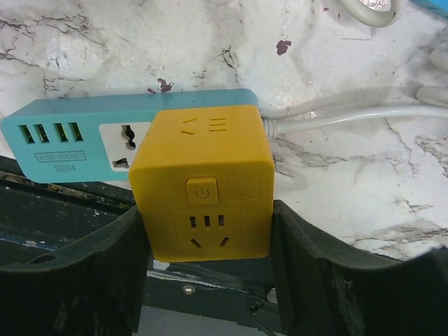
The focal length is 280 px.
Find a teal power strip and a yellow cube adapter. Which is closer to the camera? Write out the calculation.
Teal power strip: pixel (57, 143), depth ≈ 17.1 cm
Yellow cube adapter: pixel (201, 171), depth ≈ 11.0 cm
Compare the depths: 11.0 < 17.1
Closer to the camera: yellow cube adapter
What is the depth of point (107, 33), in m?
0.164
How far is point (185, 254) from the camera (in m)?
0.132
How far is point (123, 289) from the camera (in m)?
0.098
